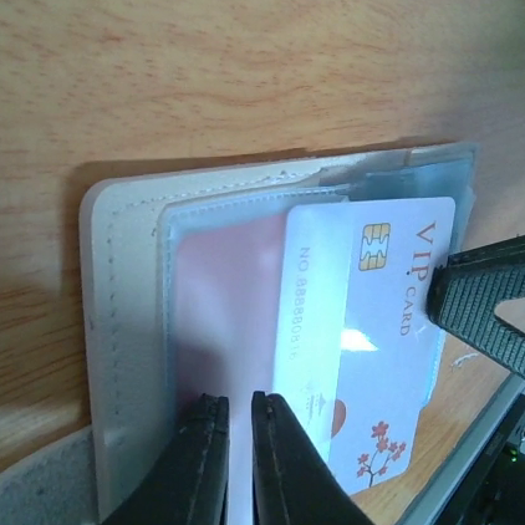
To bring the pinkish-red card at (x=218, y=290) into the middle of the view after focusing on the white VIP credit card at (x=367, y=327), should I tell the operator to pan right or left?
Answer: left
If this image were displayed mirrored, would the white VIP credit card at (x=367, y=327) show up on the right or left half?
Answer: left
